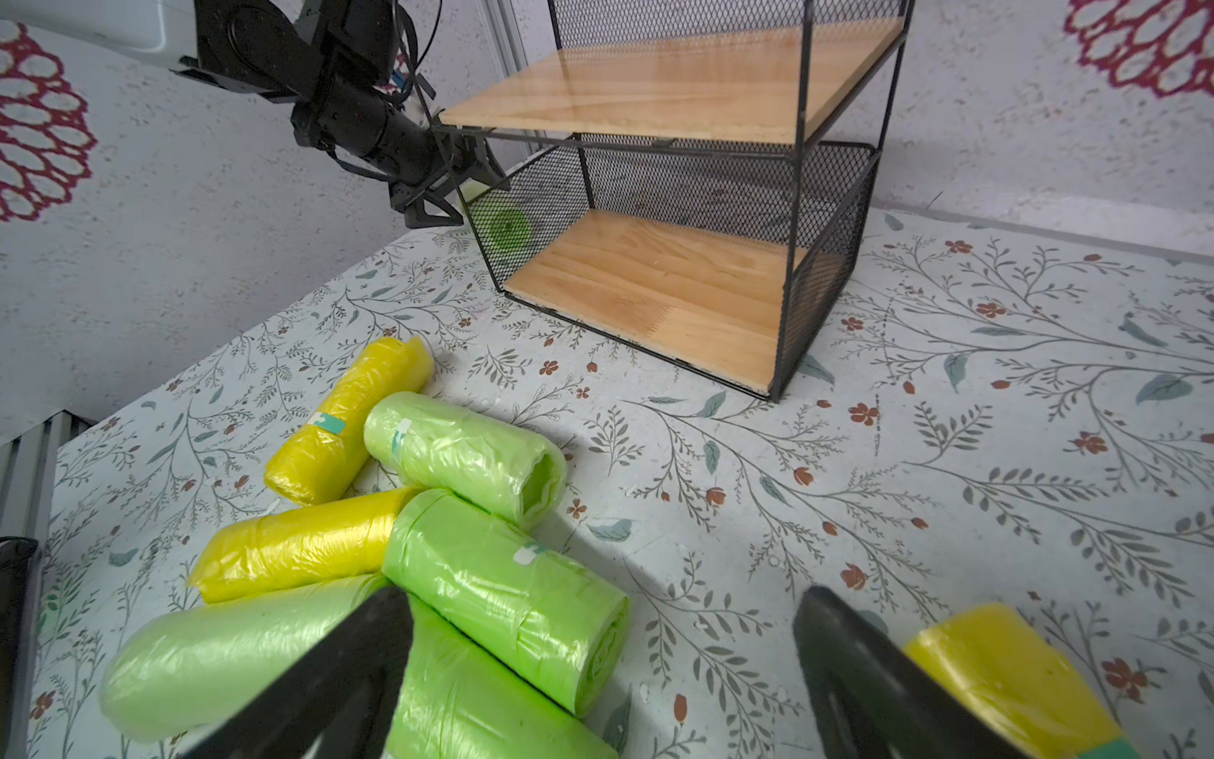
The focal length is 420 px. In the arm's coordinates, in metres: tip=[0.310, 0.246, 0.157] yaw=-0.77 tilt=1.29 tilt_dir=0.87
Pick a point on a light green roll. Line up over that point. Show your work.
Light green roll: pixel (204, 657)
Where the gripper would land: (676, 735)
Offset right in the image ~ -0.230 m
Offset up in the image ~ 0.028 m
Image right, in the arm's axes = (cos(yaw), sin(yaw)) = (cos(-0.77), sin(-0.77)) = (0.718, -0.696)
Image up, in the arm's axes = (-sin(yaw), cos(yaw)) = (0.696, 0.718)
Move = offset right * image right + offset up * image up = -0.230 * (0.718, -0.696) + 0.028 * (0.696, 0.718) = (-0.146, 0.180) m
Goal = tip + move = (0.310, 0.246) + (-0.146, 0.180) = (0.164, 0.426) m
Distance to move = sqrt((-0.146)**2 + 0.180**2) = 0.232 m
Lined up to begin with (within 0.02 m)? 0.232 >= 0.02, so no
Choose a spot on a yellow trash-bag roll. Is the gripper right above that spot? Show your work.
Yellow trash-bag roll: pixel (322, 456)
Where the gripper would land: (676, 735)
Offset right in the image ~ -0.226 m
Offset up in the image ~ 0.143 m
Image right, in the arm's axes = (cos(yaw), sin(yaw)) = (cos(-0.77), sin(-0.77)) = (0.718, -0.696)
Image up, in the arm's axes = (-sin(yaw), cos(yaw)) = (0.696, 0.718)
Move = offset right * image right + offset up * image up = -0.226 * (0.718, -0.696) + 0.143 * (0.696, 0.718) = (-0.063, 0.260) m
Goal = tip + move = (0.310, 0.246) + (-0.063, 0.260) = (0.247, 0.506) m
Distance to move = sqrt((-0.063)**2 + 0.260**2) = 0.268 m
Lined up (within 0.02 m)? 0.268 >= 0.02, so no
